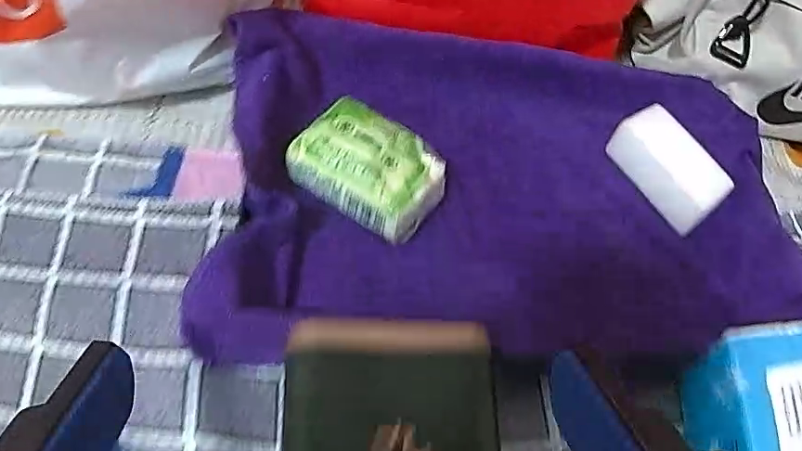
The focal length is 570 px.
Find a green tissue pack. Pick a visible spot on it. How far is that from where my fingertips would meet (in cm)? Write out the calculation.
Where the fingertips would meet: at (342, 343), depth ≈ 13.1 cm
Green tissue pack: at (365, 167), depth ≈ 29.0 cm
Ahead = object depth - fingertip depth = 29.0 - 13.1 = 15.9 cm
Right of the fingertips ≈ 1.1 cm
Down from the fingertips ≈ -4.8 cm
Straight-line distance = sqrt(ahead^2 + right^2 + down^2) = sqrt(15.9^2 + 1.1^2 + (-4.8)^2) = 16.6 cm
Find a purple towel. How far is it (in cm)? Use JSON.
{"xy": [539, 255], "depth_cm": 30.0}
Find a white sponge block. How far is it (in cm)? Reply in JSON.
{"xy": [669, 169], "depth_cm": 31.5}
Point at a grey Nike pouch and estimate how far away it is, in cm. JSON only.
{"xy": [790, 32], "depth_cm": 31.9}
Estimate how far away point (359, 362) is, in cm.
20.0
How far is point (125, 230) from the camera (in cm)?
29.2
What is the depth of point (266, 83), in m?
0.318
